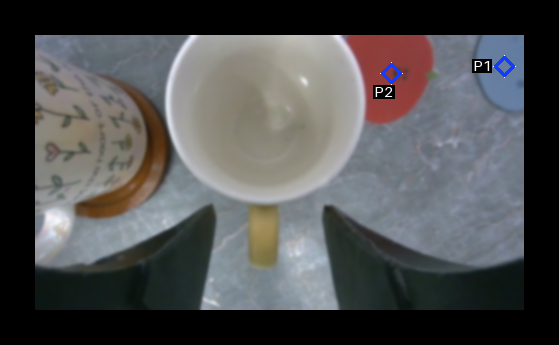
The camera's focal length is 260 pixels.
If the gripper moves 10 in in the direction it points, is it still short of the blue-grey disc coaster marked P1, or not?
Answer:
no
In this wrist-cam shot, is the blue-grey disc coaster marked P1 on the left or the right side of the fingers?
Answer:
right
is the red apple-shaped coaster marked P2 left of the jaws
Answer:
no
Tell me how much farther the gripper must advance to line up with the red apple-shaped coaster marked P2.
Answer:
4.7 in
